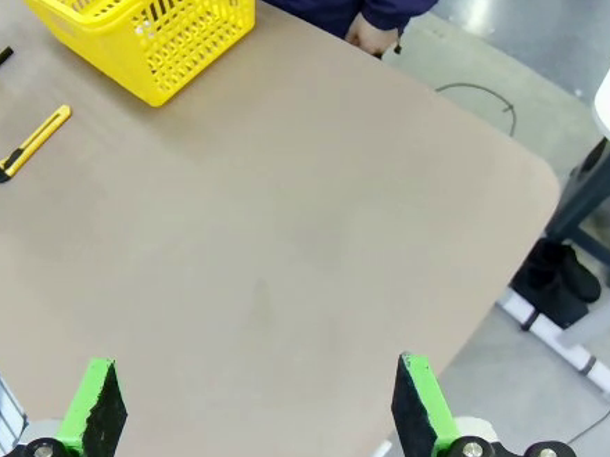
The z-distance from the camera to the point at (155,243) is 21.1 inches.
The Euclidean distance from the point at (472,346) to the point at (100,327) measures 43.5 inches.
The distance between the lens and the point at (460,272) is 19.4 inches.
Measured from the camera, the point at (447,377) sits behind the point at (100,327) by 31.8 inches.
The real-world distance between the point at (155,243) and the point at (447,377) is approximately 40.4 inches.
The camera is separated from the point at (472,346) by 52.6 inches.
